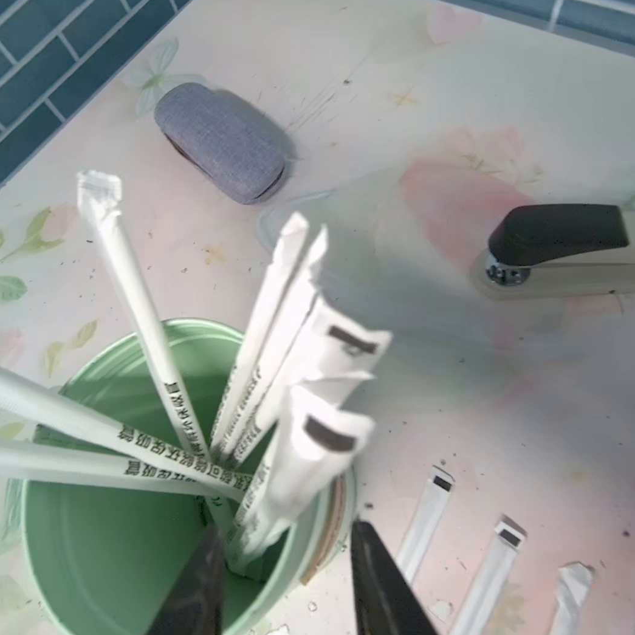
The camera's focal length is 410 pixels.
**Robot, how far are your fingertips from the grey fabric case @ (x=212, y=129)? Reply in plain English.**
That's about 0.344m.

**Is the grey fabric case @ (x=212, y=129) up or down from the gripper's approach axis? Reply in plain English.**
Move the gripper up.

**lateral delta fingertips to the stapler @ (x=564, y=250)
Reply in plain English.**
Should be 0.165m to the right.

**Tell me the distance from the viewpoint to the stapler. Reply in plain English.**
It's about 0.238m away.

